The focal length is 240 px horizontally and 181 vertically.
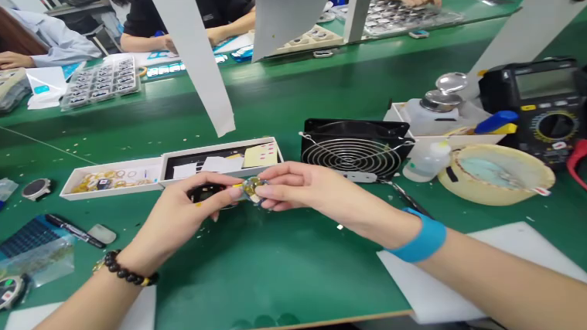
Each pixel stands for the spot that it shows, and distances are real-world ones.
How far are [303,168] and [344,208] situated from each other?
7.5 centimetres

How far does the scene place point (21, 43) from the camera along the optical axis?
1.963ft

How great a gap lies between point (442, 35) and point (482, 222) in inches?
28.57

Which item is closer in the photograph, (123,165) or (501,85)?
(501,85)

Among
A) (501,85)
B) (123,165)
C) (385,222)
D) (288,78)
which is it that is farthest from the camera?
(288,78)

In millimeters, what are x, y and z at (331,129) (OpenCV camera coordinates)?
(47, -64, 332)

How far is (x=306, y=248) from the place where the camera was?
33.5 centimetres

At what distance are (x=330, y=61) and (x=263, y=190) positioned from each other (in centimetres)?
64.8

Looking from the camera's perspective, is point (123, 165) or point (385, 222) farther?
point (123, 165)

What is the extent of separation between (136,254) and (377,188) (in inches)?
12.71

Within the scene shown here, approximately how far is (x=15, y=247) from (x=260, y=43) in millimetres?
593

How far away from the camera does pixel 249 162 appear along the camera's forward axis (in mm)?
407

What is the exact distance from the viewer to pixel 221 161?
0.407 m

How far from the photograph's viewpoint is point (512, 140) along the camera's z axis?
39.3 cm

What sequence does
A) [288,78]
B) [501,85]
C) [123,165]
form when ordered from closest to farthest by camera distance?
1. [501,85]
2. [123,165]
3. [288,78]

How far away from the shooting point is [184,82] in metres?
0.634

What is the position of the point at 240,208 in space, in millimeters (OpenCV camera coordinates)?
(-81, 84, 366)

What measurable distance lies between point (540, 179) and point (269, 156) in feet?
1.055

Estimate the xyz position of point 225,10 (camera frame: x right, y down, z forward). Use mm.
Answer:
(-242, -761, 762)

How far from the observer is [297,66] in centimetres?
69.8

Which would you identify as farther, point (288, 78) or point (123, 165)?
point (288, 78)

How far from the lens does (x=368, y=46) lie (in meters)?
0.741

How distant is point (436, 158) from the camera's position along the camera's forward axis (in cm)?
35.0
